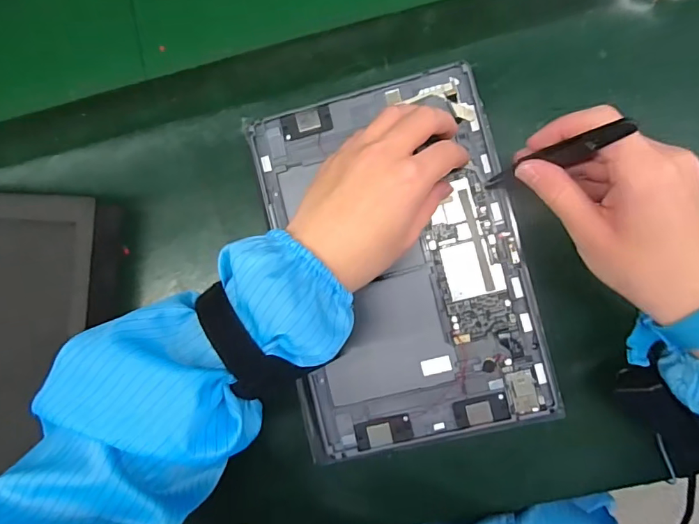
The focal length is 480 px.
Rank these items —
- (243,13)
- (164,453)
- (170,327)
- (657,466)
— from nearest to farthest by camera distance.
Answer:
1. (164,453)
2. (170,327)
3. (657,466)
4. (243,13)

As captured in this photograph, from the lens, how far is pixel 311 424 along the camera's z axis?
34.7cm

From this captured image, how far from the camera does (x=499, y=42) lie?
0.365 metres

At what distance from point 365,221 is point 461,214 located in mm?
104

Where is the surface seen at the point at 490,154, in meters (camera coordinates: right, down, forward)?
(0.101, -0.077, 0.340)

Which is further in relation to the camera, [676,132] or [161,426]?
[676,132]

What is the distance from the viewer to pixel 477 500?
1.251 ft

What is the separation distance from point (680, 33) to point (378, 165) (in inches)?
10.61

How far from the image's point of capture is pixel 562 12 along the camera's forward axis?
360 mm

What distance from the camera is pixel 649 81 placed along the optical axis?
355 mm

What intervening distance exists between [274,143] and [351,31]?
11.2 centimetres

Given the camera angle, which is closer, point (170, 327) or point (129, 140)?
point (170, 327)

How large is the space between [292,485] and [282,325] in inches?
8.33

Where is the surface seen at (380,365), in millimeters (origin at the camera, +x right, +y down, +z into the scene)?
(22, 75, 346)

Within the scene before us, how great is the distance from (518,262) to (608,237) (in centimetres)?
8.1

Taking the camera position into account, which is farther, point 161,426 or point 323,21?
point 323,21

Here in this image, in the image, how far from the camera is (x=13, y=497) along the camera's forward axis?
23.7 centimetres

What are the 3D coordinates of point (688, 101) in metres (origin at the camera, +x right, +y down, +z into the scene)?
(0.250, -0.119, 0.352)

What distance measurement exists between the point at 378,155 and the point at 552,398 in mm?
208

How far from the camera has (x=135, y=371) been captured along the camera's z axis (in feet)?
0.793

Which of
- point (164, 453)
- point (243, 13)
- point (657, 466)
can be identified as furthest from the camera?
point (243, 13)

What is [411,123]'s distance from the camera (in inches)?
11.27

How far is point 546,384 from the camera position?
0.333 meters
